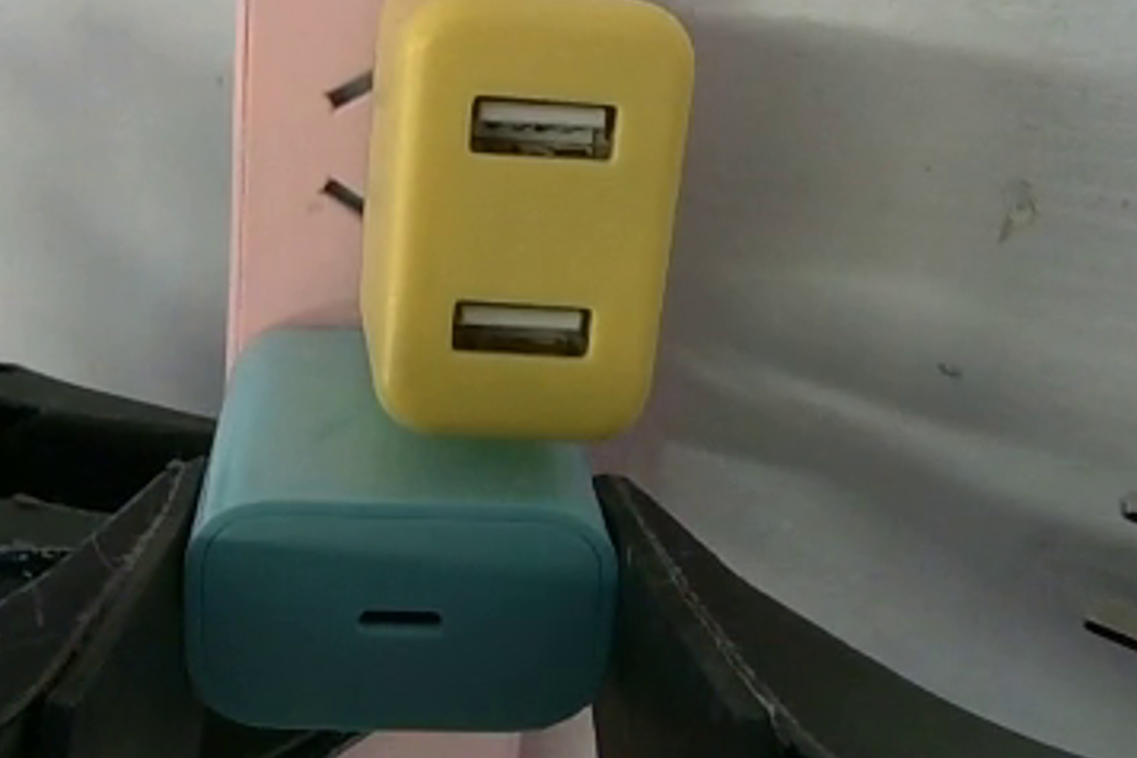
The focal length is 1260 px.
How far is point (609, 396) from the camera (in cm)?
11.8
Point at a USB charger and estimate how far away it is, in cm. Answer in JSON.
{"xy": [530, 211], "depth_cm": 11.2}
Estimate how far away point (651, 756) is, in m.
0.105
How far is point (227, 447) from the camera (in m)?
0.131
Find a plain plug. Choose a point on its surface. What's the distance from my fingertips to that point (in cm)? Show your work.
Where the fingertips would meet: pixel (402, 508), depth ≈ 14.9 cm
Plain plug: pixel (399, 574), depth ≈ 11.9 cm
Ahead = object depth − fingertip depth = 11.9 − 14.9 = -3.0 cm
Right of the fingertips ≈ 0.0 cm
Down from the fingertips ≈ 0.3 cm
Straight-line distance = √(ahead² + right² + down²) = √((-3.0)² + 0.0² + 0.3²) = 3.0 cm
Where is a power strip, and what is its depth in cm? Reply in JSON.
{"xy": [313, 52], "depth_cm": 14.8}
